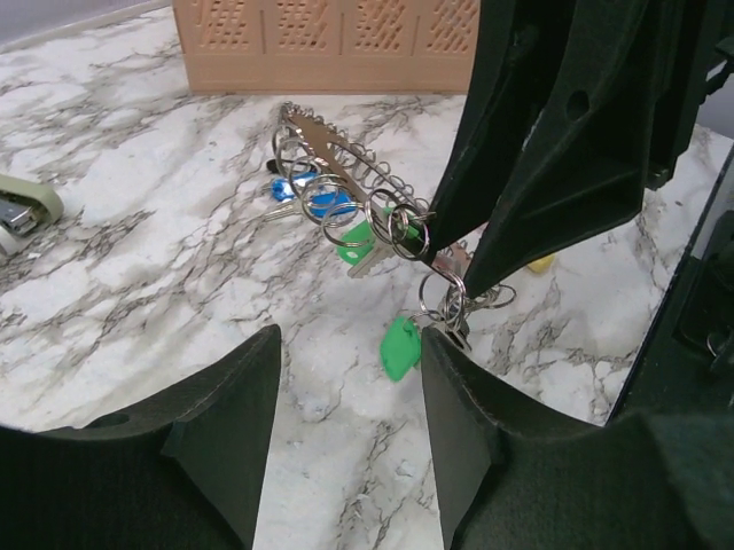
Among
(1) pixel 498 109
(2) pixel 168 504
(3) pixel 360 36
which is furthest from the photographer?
(3) pixel 360 36

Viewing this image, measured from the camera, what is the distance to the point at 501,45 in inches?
6.57

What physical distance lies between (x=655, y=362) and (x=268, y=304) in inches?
11.60

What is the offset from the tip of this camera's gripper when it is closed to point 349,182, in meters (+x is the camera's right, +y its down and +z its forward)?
(-0.002, -0.058, 0.033)

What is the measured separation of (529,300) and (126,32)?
580 mm

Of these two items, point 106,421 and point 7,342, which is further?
point 7,342

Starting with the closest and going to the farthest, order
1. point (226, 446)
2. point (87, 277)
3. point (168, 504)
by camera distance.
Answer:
point (168, 504)
point (226, 446)
point (87, 277)

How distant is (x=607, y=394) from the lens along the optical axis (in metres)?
0.32

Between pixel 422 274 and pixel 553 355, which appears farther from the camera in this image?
pixel 422 274

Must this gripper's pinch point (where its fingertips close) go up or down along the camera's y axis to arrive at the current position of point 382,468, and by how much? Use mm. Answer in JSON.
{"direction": "down", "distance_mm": 94}

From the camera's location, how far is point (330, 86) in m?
0.51

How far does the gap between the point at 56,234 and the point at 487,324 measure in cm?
34.5

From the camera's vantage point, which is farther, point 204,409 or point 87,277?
point 87,277

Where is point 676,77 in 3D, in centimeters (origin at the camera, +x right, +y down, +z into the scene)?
(10.3, -6.9, 15.0)

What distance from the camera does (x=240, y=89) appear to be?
494 mm

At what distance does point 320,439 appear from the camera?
0.28m

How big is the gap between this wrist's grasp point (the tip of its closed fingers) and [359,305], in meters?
0.19

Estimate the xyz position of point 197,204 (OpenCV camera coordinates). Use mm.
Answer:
(-150, -66, 389)

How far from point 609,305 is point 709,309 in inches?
3.20

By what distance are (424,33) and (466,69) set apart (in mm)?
70

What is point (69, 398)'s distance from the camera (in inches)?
10.85

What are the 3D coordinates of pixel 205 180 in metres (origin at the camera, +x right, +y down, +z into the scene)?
(-0.151, -0.091, 0.409)

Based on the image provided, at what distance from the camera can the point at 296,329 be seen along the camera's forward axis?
1.059 ft

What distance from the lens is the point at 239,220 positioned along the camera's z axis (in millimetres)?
381

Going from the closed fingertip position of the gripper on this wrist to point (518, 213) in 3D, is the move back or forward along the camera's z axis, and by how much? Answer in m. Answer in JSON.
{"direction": "forward", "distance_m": 0.020}

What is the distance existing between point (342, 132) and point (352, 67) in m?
0.08

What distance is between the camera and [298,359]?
0.31 m
